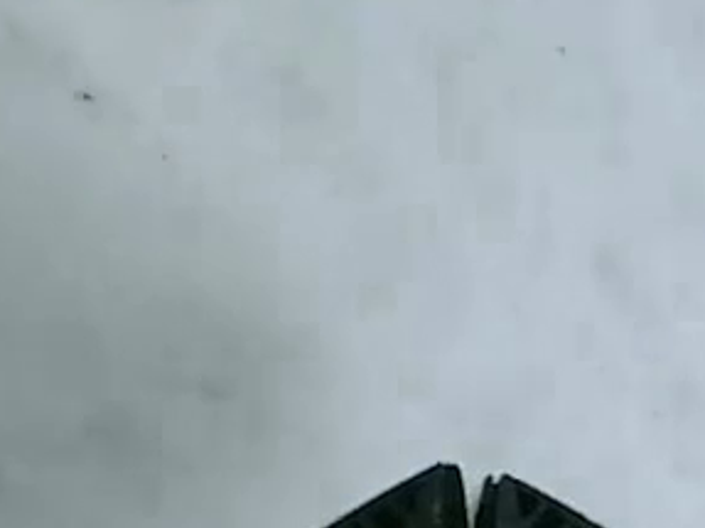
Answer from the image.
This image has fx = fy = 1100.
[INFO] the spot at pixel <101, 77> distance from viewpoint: 0.20 meters
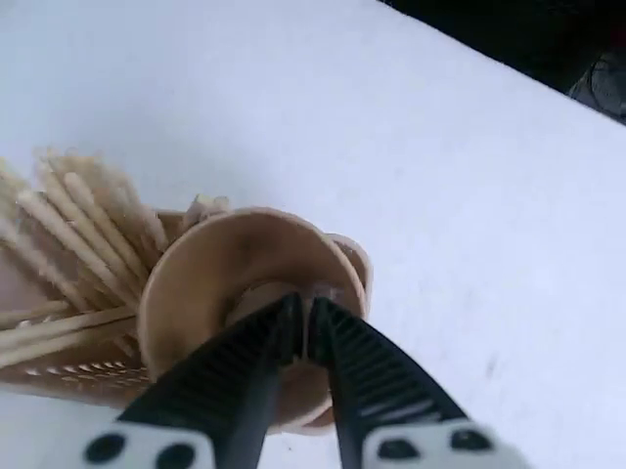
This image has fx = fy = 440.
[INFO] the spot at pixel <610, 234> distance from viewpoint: 0.35 meters
